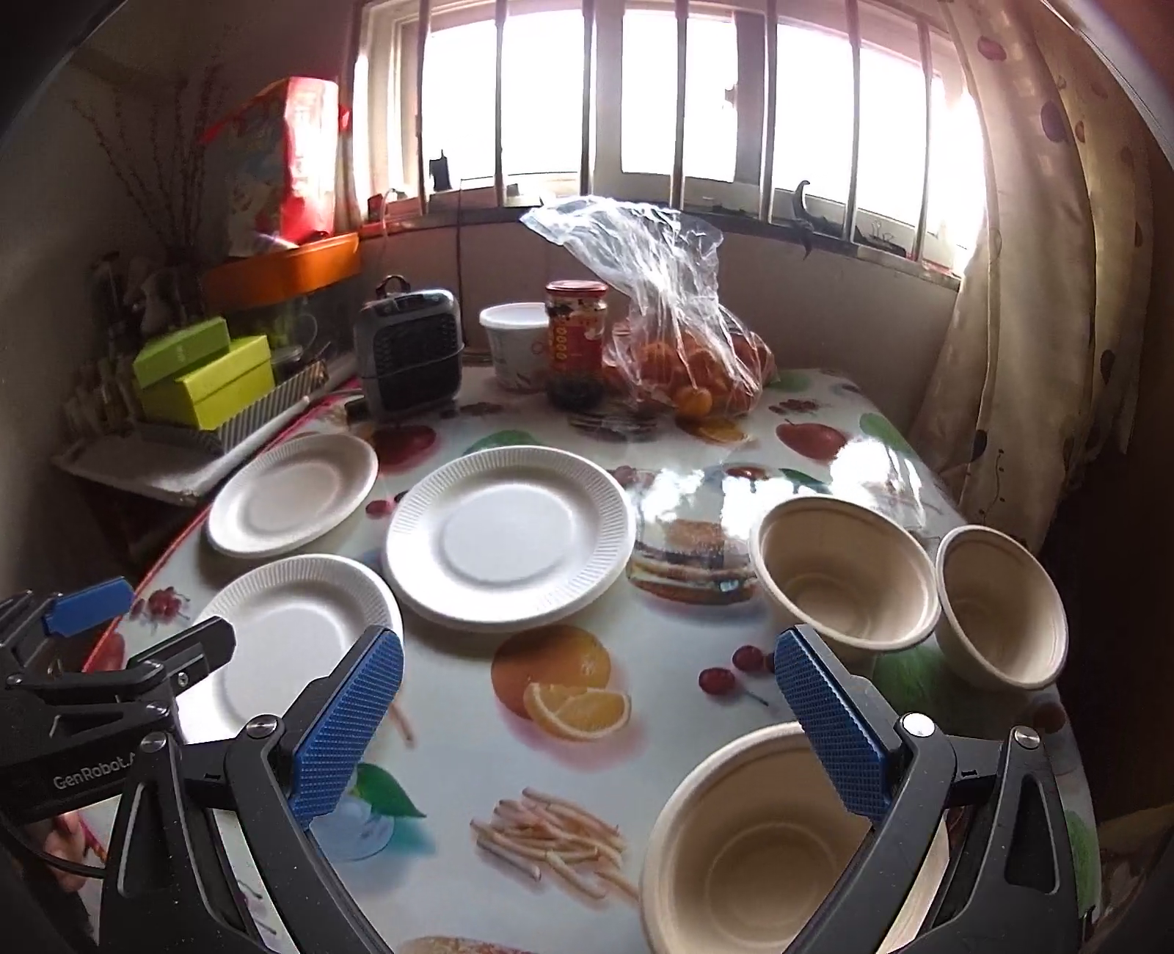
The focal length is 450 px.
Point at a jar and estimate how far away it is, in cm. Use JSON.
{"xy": [577, 310], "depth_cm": 42.4}
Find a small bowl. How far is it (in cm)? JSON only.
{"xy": [837, 568], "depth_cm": 27.5}
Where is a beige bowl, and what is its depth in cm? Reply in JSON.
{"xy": [752, 839], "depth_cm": 15.1}
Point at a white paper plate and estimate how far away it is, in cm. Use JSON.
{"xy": [507, 538], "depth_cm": 31.6}
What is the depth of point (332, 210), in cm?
58.3
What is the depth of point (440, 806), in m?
0.168
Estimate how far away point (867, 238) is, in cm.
54.9
